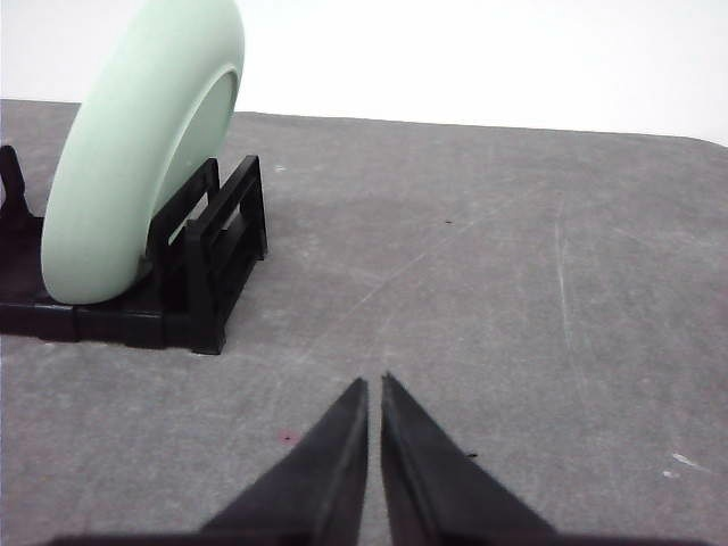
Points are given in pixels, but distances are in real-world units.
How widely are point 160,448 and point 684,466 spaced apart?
0.815ft

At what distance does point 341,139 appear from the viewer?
2.027ft

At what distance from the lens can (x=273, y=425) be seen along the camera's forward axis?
25.7 centimetres

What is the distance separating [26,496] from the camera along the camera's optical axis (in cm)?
21.9

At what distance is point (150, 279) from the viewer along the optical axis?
0.977ft

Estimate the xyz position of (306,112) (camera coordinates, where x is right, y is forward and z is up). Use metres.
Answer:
(-0.090, 0.689, 0.214)

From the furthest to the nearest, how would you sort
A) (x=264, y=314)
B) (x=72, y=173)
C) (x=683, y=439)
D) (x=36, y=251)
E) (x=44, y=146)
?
1. (x=44, y=146)
2. (x=36, y=251)
3. (x=264, y=314)
4. (x=683, y=439)
5. (x=72, y=173)

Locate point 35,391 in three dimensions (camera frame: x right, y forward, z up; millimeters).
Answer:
(-175, 268, -62)

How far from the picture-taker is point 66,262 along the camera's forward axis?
0.231 metres

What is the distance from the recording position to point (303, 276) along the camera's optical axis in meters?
0.368

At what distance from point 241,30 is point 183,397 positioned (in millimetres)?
205

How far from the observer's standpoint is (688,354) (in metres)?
0.316

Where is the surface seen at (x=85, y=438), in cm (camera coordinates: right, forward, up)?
(-13.6, 24.5, -7.9)

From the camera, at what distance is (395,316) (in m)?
0.334

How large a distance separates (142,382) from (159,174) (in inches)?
4.51

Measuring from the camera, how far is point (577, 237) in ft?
1.428

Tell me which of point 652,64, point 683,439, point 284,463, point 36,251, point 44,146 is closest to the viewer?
point 284,463

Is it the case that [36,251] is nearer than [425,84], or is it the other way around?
[36,251]

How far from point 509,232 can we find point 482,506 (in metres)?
0.385

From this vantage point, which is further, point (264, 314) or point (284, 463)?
point (264, 314)

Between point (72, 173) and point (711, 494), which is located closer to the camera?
point (72, 173)

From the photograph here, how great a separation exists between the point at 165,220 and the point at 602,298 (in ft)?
0.941

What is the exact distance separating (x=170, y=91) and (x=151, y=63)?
0.013 meters
